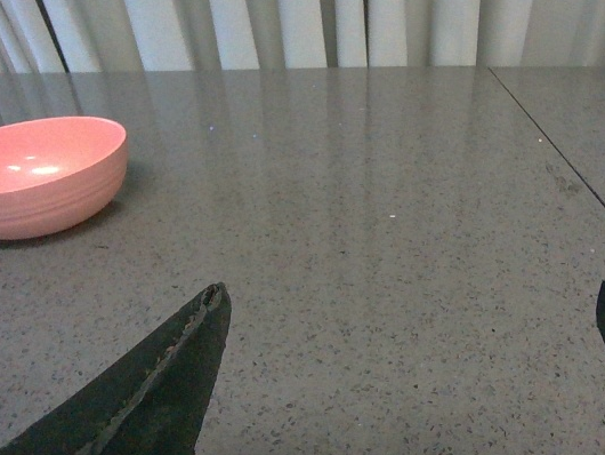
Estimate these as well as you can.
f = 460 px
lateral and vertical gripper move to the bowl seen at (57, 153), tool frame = left 277 millimeters and down 100 millimeters
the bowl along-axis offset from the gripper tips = 281 millimeters
